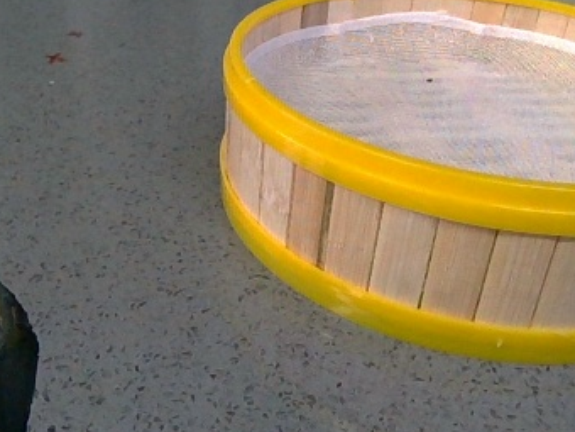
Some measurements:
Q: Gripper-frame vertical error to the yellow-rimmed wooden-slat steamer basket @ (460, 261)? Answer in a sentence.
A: The up/down move of the end effector in its own frame that lines it up with the yellow-rimmed wooden-slat steamer basket @ (460, 261) is 0.051 meters down.
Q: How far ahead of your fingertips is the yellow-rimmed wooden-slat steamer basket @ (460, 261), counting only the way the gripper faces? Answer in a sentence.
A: The approach depth from the fingertips to the yellow-rimmed wooden-slat steamer basket @ (460, 261) is about 0.091 meters.
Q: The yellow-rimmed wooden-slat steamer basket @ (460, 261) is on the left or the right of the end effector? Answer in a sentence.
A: With the gripper as reference, the yellow-rimmed wooden-slat steamer basket @ (460, 261) sits to the right.
